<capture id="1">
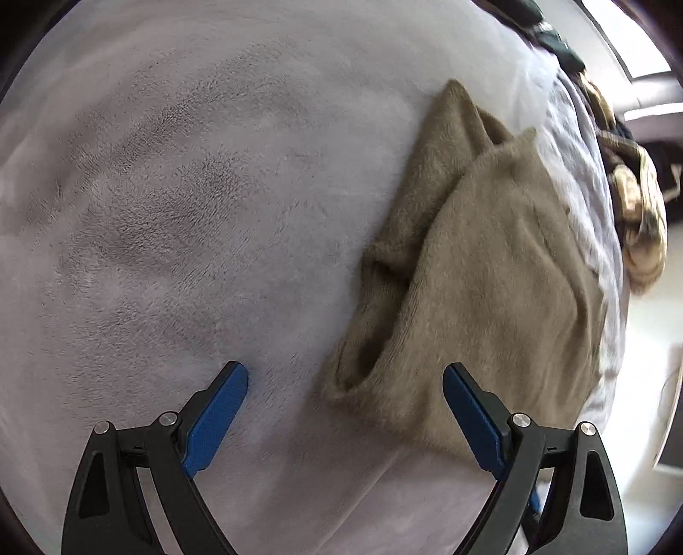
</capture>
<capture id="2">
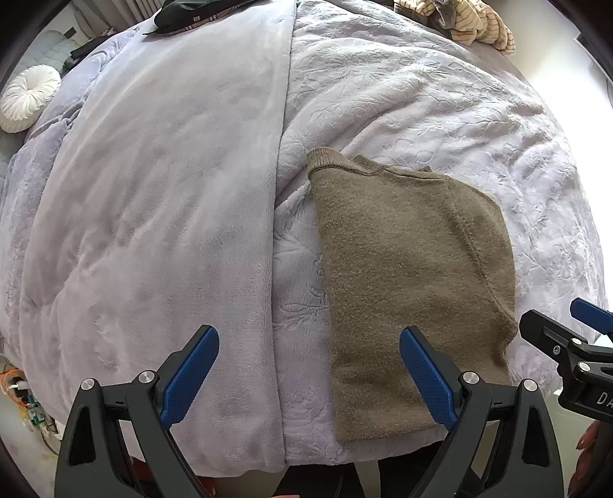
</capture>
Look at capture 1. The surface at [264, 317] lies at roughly 11.3 cm from the camera.
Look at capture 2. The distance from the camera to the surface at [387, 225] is 19.6 cm.
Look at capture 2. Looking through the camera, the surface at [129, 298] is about 20.4 cm away.
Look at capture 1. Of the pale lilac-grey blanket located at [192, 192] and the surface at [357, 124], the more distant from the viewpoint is the surface at [357, 124].
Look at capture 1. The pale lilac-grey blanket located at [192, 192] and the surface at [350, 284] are 8.6 cm apart.
